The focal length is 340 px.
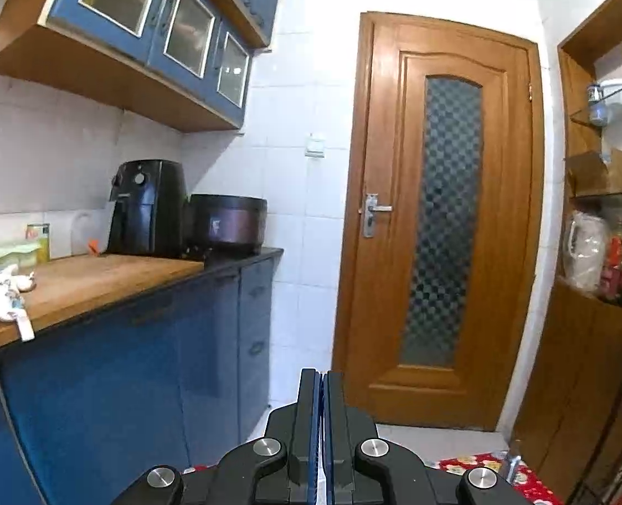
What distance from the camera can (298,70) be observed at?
1423 millimetres

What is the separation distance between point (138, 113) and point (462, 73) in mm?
1372

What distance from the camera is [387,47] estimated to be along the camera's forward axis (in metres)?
1.319

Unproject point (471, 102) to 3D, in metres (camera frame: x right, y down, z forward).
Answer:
(0.690, -0.682, 1.287)

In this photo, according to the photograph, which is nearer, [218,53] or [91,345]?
[91,345]

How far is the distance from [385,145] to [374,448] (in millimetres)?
1415

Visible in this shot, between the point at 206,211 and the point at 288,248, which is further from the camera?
the point at 288,248

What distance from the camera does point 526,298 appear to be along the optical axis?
1301 mm

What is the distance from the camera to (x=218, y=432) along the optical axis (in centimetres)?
98.7

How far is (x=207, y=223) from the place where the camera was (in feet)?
3.970

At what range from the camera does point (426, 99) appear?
4.334ft

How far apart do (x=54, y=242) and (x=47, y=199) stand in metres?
0.135

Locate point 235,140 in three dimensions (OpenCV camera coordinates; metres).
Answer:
(-0.352, -0.522, 1.504)

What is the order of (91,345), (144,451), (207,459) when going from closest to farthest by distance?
(91,345)
(144,451)
(207,459)

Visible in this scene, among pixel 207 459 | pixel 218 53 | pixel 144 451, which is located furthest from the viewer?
pixel 218 53

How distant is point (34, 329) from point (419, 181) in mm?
1365

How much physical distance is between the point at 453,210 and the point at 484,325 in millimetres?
528

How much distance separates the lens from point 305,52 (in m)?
1.407

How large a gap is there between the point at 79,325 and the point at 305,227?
112.0 cm

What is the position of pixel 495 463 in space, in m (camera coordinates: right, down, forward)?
(0.328, 0.367, 0.455)

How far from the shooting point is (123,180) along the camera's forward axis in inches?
34.72

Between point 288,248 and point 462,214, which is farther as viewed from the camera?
point 288,248

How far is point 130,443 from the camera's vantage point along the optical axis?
543 mm
